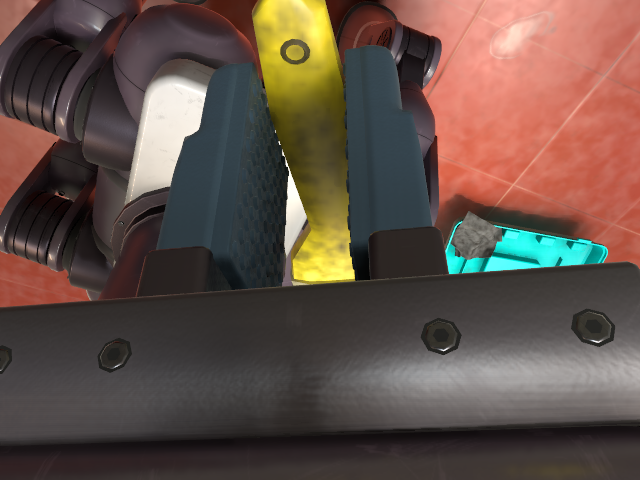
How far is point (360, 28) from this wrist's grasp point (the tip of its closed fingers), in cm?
79.0

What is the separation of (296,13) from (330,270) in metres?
0.097

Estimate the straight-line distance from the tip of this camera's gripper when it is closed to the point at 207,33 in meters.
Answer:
0.424

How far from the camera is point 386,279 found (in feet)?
0.228

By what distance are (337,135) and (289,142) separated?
12 millimetres

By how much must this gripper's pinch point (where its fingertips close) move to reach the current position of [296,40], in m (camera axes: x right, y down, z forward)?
(-0.003, -0.011, -0.023)

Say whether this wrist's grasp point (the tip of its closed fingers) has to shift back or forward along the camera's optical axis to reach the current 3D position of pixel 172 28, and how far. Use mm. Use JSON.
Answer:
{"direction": "forward", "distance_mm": 365}

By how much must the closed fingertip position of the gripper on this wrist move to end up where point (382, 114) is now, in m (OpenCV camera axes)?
(0.014, 0.007, -0.032)

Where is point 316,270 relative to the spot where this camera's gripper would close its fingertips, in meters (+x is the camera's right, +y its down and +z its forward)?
(0.001, 0.041, 0.052)

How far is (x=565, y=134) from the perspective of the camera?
44.27 inches

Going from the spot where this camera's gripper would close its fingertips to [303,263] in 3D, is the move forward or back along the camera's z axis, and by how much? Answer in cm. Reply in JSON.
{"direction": "forward", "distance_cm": 5.0}

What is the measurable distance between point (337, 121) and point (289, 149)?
0.052 ft

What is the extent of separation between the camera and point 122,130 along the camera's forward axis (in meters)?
0.520

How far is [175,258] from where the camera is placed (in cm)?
8.3

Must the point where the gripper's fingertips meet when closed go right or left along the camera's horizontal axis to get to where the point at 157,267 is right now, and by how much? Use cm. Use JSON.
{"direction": "left", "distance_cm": 2.5}

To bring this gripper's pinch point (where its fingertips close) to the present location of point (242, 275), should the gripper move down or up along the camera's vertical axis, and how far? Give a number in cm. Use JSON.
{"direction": "down", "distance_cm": 3.7}

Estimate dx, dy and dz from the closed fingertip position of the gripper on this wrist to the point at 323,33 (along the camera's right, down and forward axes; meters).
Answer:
(0.003, -0.012, -0.023)

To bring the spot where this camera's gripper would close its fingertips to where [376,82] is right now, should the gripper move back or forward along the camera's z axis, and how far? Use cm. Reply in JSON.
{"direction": "back", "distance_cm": 2.6}

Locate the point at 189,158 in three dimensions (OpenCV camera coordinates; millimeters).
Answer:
(-25, -16, 98)

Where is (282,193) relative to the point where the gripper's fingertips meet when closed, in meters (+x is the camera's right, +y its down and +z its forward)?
(-0.008, 0.018, 0.005)
